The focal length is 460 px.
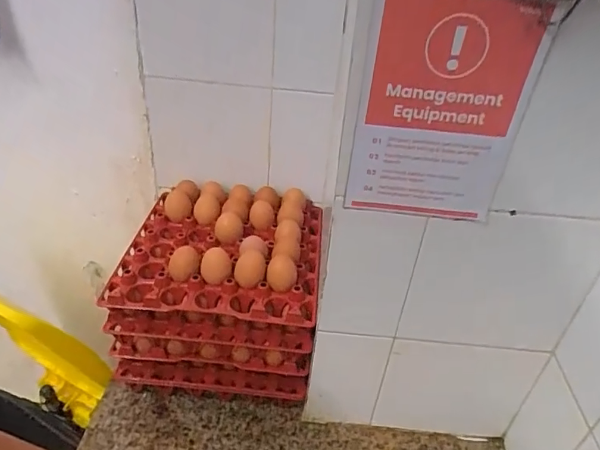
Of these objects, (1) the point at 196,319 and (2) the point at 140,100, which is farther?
(2) the point at 140,100

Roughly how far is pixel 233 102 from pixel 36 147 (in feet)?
1.224

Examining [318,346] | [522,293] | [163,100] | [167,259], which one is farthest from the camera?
[163,100]

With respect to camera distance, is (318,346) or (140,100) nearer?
(318,346)

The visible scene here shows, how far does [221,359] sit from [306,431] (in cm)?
16.8

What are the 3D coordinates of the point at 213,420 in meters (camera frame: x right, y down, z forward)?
(-0.129, 0.291, 0.686)

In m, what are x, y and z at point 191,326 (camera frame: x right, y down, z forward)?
(-0.149, 0.140, 0.633)

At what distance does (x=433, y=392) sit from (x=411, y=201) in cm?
31.5

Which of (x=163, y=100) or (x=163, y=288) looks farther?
(x=163, y=100)

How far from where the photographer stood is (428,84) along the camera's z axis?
0.394 metres

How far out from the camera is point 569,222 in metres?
0.463

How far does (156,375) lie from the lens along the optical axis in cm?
69.0

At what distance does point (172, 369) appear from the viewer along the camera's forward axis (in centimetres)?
68.9

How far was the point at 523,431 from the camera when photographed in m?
0.654

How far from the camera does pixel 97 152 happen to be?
2.659 ft

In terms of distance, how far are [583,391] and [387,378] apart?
0.805 ft

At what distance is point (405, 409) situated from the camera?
659 millimetres

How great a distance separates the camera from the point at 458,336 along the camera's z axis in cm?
56.9

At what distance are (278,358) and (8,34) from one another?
652 millimetres

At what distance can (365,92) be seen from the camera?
36.3cm

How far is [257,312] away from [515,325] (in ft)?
1.032

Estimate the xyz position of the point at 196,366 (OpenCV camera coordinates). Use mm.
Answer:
(-154, 211, 684)

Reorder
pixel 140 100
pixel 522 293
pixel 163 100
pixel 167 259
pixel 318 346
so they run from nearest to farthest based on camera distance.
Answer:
pixel 522 293 → pixel 318 346 → pixel 167 259 → pixel 140 100 → pixel 163 100
